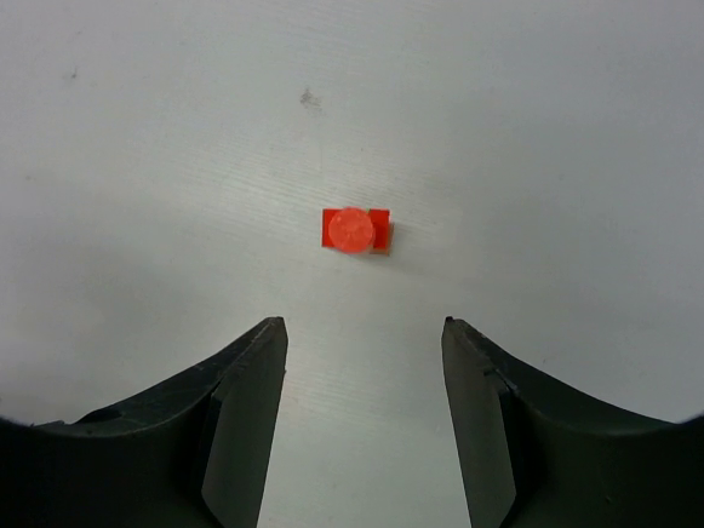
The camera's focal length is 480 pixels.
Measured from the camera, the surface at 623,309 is 14 in away.
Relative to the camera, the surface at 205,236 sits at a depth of 15 in.
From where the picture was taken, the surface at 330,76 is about 14 in away.
